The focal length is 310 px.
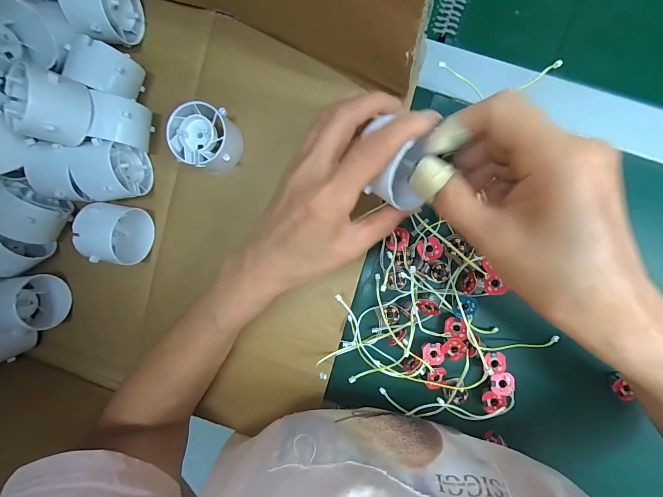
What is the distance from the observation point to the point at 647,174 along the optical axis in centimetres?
25.5

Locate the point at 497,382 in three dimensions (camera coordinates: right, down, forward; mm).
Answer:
(142, 115, 267)

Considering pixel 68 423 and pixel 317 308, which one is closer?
pixel 317 308

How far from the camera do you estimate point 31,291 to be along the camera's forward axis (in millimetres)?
286

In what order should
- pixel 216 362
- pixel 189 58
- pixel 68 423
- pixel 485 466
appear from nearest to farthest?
pixel 485 466, pixel 216 362, pixel 189 58, pixel 68 423

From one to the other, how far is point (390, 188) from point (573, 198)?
0.08 m

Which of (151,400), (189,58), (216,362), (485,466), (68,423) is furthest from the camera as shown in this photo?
(68,423)

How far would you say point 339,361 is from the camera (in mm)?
286

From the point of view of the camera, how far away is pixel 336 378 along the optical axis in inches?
11.37

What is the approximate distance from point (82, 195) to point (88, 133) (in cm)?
5.1

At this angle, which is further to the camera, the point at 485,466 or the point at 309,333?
the point at 309,333

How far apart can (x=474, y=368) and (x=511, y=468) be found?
8.4 centimetres

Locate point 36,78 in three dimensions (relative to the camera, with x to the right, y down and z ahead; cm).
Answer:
(-19.6, -11.3, 20.6)

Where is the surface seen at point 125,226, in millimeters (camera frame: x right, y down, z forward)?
(-186, -20, 282)

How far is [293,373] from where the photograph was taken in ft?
0.93

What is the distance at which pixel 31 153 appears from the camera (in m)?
0.24

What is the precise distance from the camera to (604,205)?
123 mm

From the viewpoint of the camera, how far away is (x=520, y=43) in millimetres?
270

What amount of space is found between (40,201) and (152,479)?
237 mm

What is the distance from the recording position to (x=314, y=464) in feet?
0.61

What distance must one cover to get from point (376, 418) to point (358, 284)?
0.11m

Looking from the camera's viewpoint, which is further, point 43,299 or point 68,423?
point 68,423

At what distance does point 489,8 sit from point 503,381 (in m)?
0.32
